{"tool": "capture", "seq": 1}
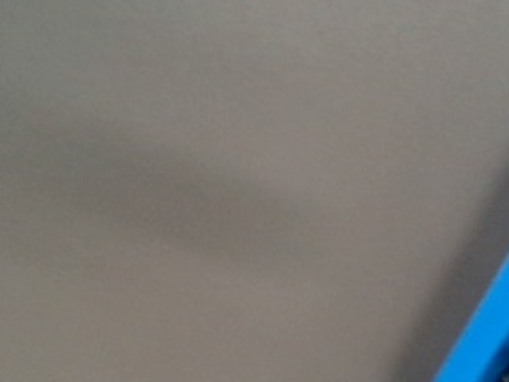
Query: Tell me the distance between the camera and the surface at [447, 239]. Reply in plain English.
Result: The depth of the surface at [447, 239] is 30.5 centimeters.
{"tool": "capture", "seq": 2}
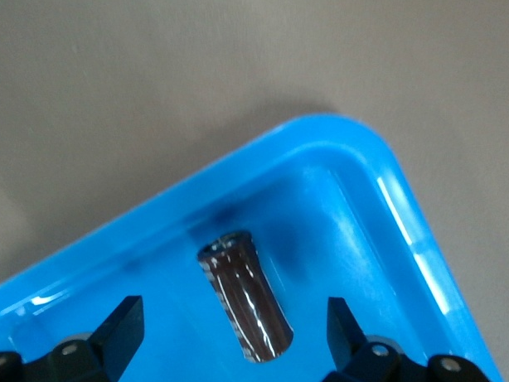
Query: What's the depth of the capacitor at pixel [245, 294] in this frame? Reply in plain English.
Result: The distance between the camera and the capacitor at pixel [245, 294] comes out to 15.2 centimeters.
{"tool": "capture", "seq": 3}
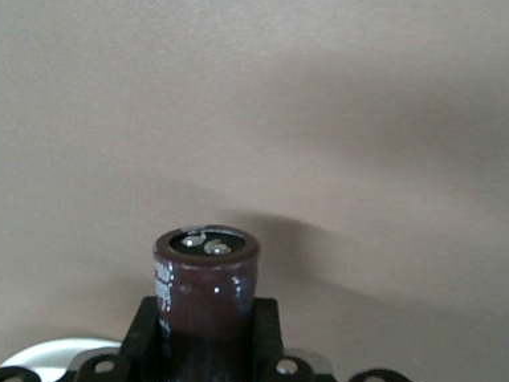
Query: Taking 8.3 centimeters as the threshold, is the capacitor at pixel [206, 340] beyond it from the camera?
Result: yes
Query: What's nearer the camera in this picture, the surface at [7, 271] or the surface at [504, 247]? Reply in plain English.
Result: Of the surface at [7, 271] and the surface at [504, 247], the lower depth value goes to the surface at [504, 247].
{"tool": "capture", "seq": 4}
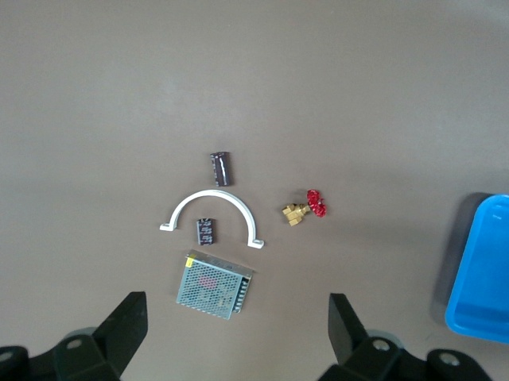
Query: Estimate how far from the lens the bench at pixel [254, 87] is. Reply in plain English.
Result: In camera coordinates, the bench at pixel [254, 87] has a depth of 54.7 centimeters.
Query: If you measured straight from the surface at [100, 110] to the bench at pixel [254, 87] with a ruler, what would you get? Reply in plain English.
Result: The bench at pixel [254, 87] lies at a distance from the surface at [100, 110] of about 29.9 centimeters.
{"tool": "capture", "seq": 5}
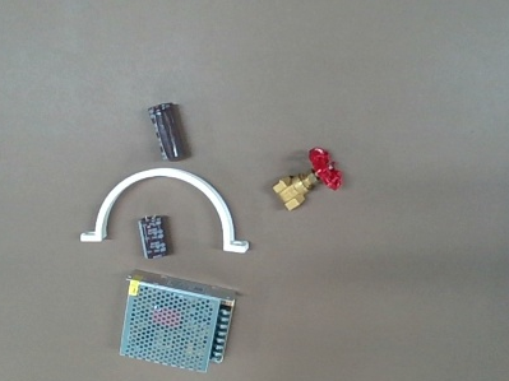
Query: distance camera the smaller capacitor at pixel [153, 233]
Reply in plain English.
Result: The camera sees the smaller capacitor at pixel [153, 233] at a depth of 57.3 centimeters.
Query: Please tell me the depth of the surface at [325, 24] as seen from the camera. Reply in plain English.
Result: The camera depth at the surface at [325, 24] is 56.1 centimeters.
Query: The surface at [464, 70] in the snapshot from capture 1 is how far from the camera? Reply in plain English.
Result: Looking through the camera, the surface at [464, 70] in the snapshot from capture 1 is about 28.7 centimeters away.
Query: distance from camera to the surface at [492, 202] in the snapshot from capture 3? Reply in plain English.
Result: Measured from the camera, the surface at [492, 202] in the snapshot from capture 3 is 16.2 centimeters away.
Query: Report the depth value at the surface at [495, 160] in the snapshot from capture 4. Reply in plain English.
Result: Measured from the camera, the surface at [495, 160] in the snapshot from capture 4 is 52.8 centimeters away.
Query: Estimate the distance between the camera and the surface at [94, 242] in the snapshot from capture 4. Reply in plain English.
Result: The depth of the surface at [94, 242] in the snapshot from capture 4 is 63.2 centimeters.
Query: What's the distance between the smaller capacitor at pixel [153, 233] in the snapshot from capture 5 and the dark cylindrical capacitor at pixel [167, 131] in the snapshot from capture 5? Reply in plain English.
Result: Measured point to point, the smaller capacitor at pixel [153, 233] in the snapshot from capture 5 and the dark cylindrical capacitor at pixel [167, 131] in the snapshot from capture 5 are 11.9 centimeters apart.
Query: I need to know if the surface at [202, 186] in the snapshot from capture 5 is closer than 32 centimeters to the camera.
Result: no
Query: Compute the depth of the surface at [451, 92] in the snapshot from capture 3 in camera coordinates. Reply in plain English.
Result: The distance from the camera to the surface at [451, 92] in the snapshot from capture 3 is 15.6 centimeters.
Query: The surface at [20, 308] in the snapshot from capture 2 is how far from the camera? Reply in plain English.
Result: From where the picture was taken, the surface at [20, 308] in the snapshot from capture 2 is about 15.2 centimeters away.
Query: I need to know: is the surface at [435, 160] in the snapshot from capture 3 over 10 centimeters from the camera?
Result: yes
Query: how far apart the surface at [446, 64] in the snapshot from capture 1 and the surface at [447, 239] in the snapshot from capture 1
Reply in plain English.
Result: The 3D distance between the surface at [446, 64] in the snapshot from capture 1 and the surface at [447, 239] in the snapshot from capture 1 comes to 7.2 centimeters.
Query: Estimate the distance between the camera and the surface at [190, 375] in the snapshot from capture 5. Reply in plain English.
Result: Seen from the camera, the surface at [190, 375] in the snapshot from capture 5 lies at a depth of 62.1 centimeters.
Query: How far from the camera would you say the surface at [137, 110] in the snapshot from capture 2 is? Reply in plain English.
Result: The image puts the surface at [137, 110] in the snapshot from capture 2 at a depth of 16.7 centimeters.
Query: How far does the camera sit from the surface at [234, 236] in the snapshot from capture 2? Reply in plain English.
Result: The z-distance from the camera to the surface at [234, 236] in the snapshot from capture 2 is 16.4 centimeters.
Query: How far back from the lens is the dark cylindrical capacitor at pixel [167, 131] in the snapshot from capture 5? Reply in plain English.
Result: The dark cylindrical capacitor at pixel [167, 131] in the snapshot from capture 5 lies at roughly 55.8 centimeters from the camera.
